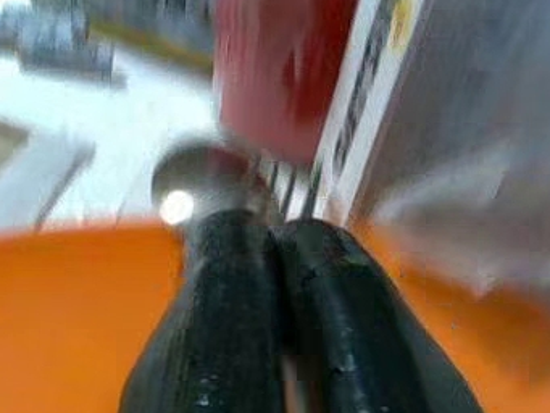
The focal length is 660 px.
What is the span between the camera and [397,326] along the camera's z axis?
7.1 cm

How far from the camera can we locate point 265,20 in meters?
0.24

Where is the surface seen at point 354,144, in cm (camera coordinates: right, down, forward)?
(2.4, -2.0, 20.8)

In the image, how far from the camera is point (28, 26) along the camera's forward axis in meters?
0.32

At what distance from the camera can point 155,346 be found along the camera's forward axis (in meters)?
0.07

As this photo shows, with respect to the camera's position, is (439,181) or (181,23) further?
(181,23)

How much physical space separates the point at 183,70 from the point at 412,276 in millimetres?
189

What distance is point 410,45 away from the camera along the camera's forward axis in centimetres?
17.5

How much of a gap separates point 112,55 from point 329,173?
0.498ft

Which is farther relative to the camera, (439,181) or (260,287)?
(439,181)

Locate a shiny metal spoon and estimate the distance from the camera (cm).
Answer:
(195, 183), 23.7 cm

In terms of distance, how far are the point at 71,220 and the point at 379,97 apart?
0.350 ft

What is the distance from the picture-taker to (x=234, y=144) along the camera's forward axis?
27.5 centimetres

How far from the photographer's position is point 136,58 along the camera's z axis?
33.6cm

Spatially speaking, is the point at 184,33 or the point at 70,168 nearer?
the point at 70,168

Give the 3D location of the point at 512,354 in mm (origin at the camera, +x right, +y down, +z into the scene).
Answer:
(62, 39, 178)

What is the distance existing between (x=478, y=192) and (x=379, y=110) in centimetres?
3.6

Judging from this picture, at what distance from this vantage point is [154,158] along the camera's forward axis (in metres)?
0.26
